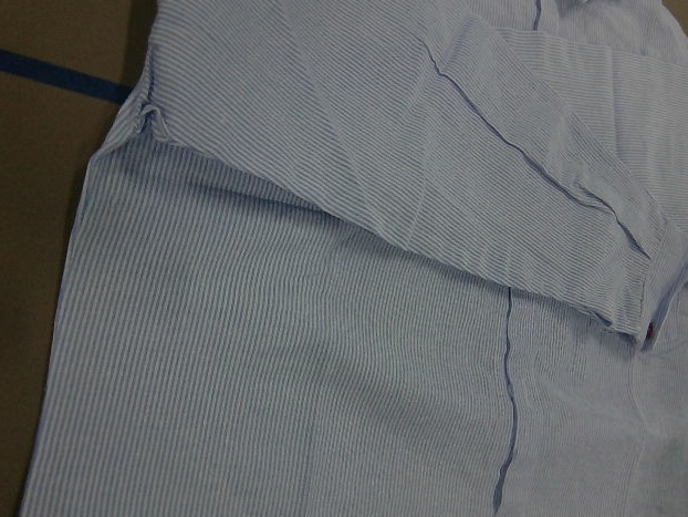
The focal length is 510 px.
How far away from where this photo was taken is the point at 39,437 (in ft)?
0.721

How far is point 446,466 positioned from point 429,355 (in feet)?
0.225

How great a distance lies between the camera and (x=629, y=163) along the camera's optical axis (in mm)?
423

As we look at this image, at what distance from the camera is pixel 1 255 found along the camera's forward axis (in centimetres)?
22.0

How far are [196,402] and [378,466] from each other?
0.370ft

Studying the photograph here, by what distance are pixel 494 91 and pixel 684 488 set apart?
363mm

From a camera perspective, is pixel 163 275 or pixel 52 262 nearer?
pixel 52 262

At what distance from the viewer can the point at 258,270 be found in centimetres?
27.3

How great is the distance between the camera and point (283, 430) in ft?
0.887

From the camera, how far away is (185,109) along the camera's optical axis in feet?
0.815

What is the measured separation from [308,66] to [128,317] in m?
0.167

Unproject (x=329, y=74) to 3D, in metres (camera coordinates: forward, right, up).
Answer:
(0.301, -0.009, 0.107)

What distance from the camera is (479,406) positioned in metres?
0.330

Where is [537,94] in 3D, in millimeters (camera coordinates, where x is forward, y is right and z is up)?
(380, 143, 121)

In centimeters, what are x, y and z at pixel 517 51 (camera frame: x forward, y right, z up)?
(37.5, 12.6, 15.1)

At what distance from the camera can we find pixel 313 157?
11.23 inches

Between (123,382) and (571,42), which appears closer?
(123,382)

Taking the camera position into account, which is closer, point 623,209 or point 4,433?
point 4,433

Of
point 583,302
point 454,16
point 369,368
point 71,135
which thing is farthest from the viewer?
point 583,302

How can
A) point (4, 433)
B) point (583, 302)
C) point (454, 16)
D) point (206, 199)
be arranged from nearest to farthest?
1. point (4, 433)
2. point (206, 199)
3. point (454, 16)
4. point (583, 302)

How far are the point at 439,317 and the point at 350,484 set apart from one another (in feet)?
0.368

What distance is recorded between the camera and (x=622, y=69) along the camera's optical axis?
43.2 cm

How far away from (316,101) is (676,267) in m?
0.343
